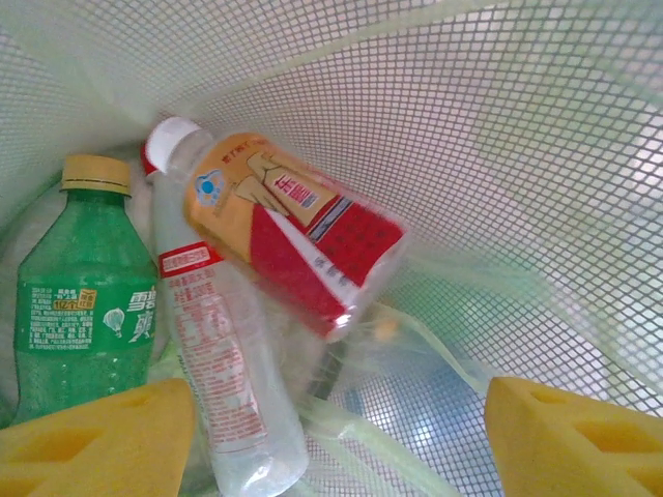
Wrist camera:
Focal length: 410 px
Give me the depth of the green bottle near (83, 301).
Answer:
~7.0 in
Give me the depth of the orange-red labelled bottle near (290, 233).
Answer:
~6.4 in
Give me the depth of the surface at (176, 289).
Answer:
~8.4 in
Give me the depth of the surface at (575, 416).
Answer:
~2.8 in
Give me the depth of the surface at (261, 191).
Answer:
~6.7 in
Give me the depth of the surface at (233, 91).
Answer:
~6.7 in
